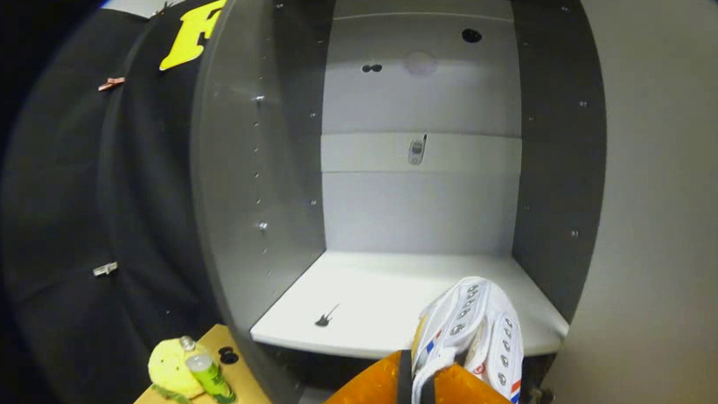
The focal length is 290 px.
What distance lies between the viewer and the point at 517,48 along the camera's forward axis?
1.292 ft

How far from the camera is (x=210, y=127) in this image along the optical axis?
0.24 m

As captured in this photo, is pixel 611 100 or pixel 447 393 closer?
pixel 447 393

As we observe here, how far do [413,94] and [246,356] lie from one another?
1.660 feet

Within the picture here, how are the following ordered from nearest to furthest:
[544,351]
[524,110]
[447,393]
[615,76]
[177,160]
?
[447,393]
[615,76]
[544,351]
[524,110]
[177,160]

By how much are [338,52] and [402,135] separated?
0.23m

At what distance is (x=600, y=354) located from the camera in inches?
5.85

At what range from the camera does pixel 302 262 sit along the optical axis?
43.5 cm

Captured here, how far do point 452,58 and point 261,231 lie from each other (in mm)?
438

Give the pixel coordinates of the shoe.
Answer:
[476, 333]

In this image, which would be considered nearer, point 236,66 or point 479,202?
point 236,66

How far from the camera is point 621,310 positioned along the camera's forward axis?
14.0cm

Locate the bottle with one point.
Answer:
[211, 377]

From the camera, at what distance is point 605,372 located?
0.13 metres

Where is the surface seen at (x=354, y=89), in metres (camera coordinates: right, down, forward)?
(-0.016, -0.230, 0.479)

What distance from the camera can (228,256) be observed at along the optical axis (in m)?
0.27

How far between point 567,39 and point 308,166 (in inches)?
16.91

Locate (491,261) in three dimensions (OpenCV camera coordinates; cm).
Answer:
(22.4, 11.5, 43.9)

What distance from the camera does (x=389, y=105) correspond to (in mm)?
470
